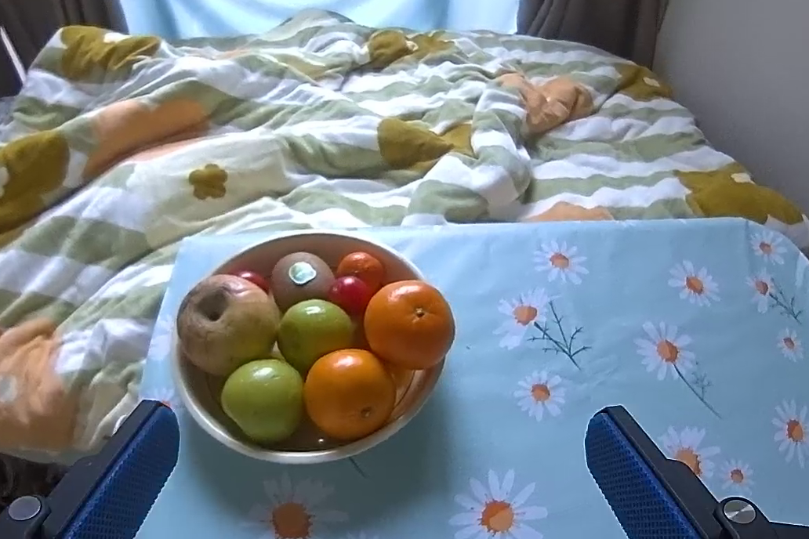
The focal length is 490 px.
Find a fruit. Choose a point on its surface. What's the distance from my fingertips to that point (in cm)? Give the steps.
Where the fingertips would meet: at (384, 393), depth: about 13.1 cm
Fruit: at (408, 320), depth: about 29.1 cm
Ahead = object depth - fingertip depth = 29.1 - 13.1 = 16.0 cm
Right of the fingertips: about 1.4 cm
Down from the fingertips: about -0.3 cm
Total distance = sqrt(ahead^2 + right^2 + down^2) = sqrt(16.0^2 + 1.4^2 + (-0.3)^2) = 16.1 cm
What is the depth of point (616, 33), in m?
1.309
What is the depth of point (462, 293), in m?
0.401
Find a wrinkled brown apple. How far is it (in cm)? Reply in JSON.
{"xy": [229, 320], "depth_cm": 30.0}
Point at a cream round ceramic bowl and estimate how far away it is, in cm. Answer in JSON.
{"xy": [198, 388], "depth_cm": 31.4}
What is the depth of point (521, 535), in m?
0.265
